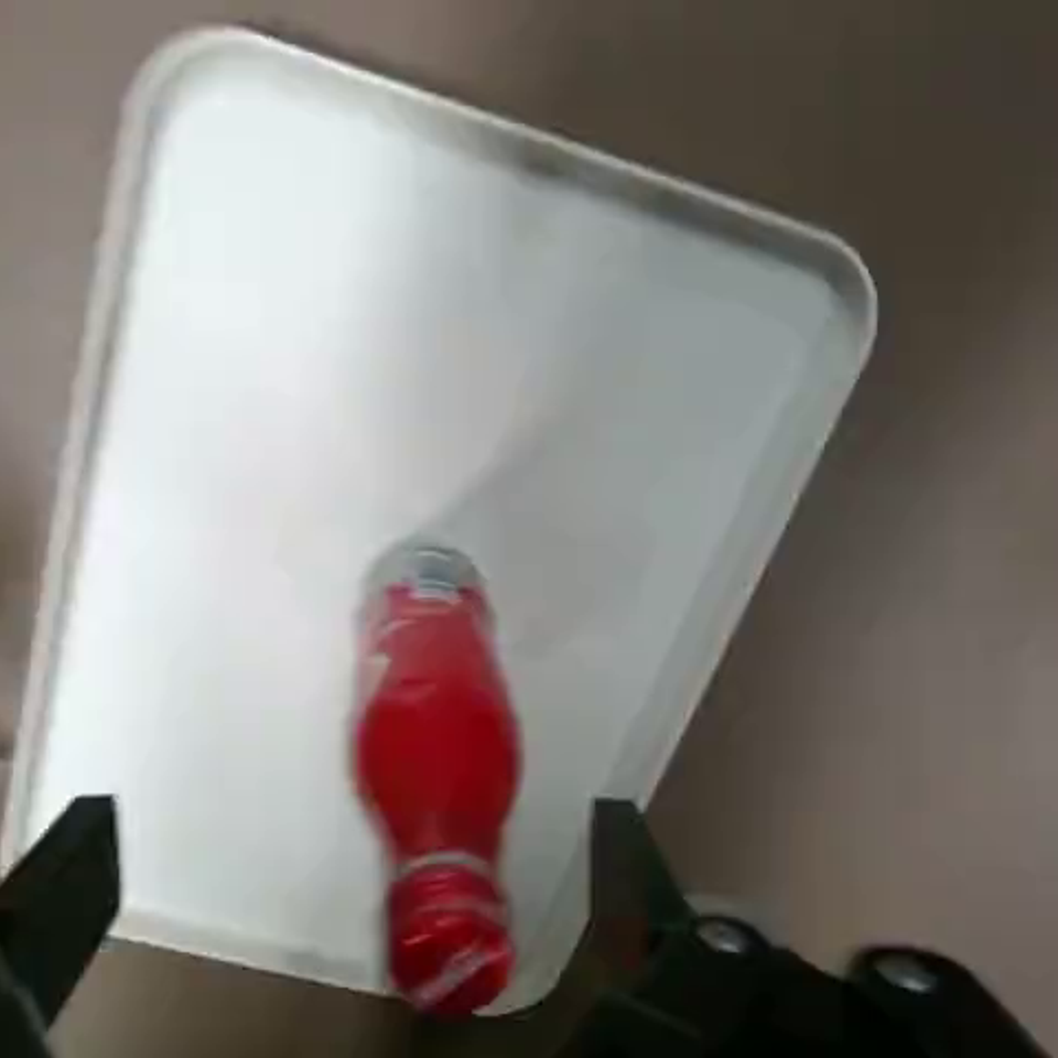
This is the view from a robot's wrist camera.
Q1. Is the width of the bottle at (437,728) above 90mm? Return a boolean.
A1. false

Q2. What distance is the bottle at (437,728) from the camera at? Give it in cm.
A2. 24.9

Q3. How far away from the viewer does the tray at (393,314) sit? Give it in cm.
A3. 30.9

